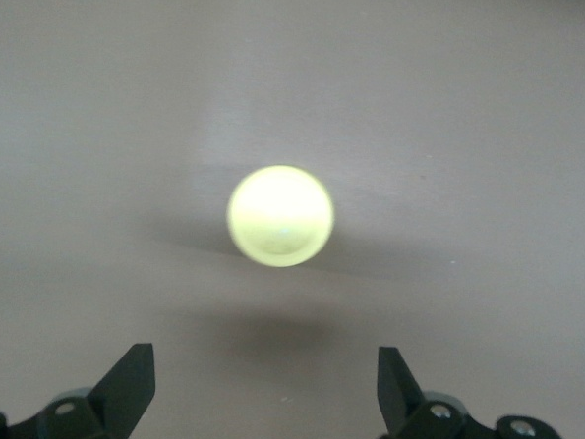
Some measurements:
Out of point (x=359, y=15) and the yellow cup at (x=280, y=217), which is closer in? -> the yellow cup at (x=280, y=217)
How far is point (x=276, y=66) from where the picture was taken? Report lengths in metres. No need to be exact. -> 0.28 metres
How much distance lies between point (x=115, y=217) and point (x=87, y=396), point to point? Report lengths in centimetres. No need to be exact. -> 20 centimetres
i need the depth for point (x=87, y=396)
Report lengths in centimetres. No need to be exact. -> 12 centimetres
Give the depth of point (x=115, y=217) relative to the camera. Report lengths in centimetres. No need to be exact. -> 29 centimetres
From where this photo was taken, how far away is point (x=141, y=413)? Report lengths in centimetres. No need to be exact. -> 14 centimetres
